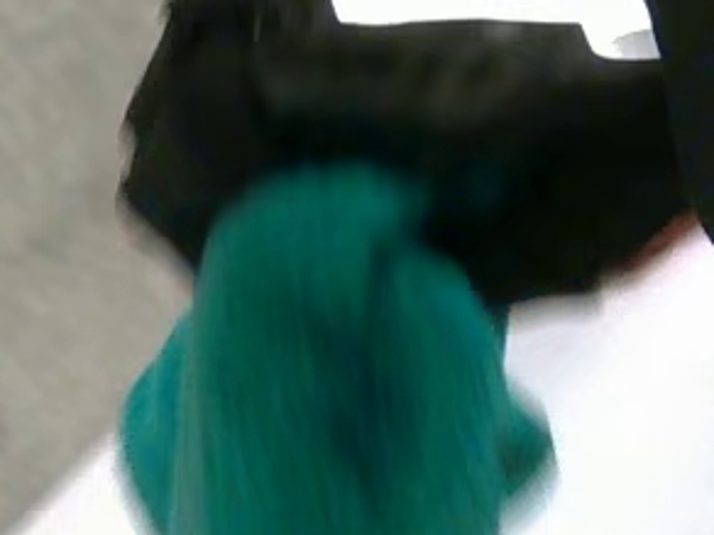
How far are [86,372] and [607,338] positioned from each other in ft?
1.31

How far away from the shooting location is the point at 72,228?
2.466 ft

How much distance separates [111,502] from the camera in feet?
2.14

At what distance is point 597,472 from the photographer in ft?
1.52

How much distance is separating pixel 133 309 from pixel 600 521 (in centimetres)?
46.3

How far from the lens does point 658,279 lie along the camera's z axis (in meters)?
0.59

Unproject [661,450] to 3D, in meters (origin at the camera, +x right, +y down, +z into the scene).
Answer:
(0.134, 0.080, 0.458)

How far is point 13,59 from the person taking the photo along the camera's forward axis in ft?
2.38

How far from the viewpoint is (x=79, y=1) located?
0.78 meters

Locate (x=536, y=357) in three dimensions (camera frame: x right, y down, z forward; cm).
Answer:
(10.0, 5.0, 57.0)

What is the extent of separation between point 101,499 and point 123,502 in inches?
1.15

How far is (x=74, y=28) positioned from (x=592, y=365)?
19.76 inches

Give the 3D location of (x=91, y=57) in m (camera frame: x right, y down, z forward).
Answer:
(-0.226, -0.179, 0.787)

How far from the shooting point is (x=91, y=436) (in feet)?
2.44

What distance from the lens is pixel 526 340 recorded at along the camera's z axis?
593 mm

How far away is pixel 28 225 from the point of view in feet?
2.36
